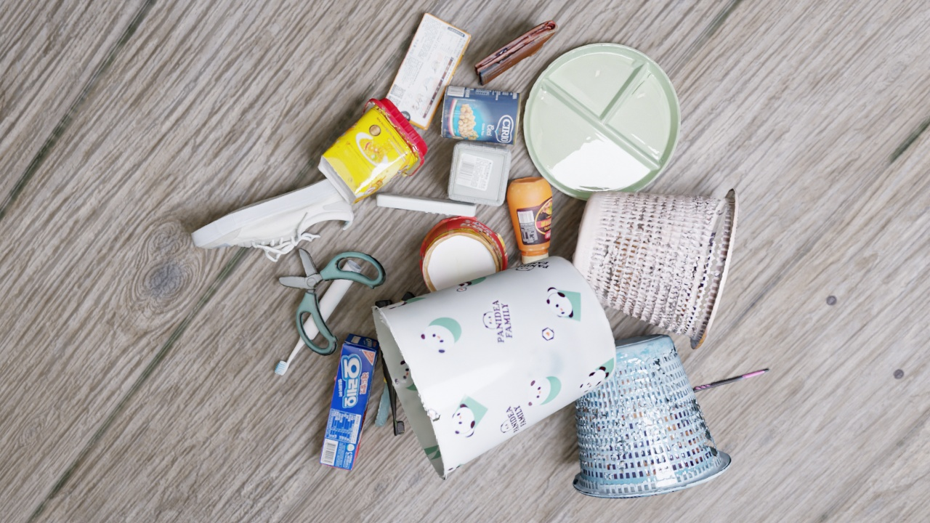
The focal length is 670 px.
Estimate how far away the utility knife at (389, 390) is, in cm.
106.2
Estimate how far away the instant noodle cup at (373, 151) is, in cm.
95.1
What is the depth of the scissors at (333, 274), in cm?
102.3
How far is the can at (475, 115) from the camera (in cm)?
96.9
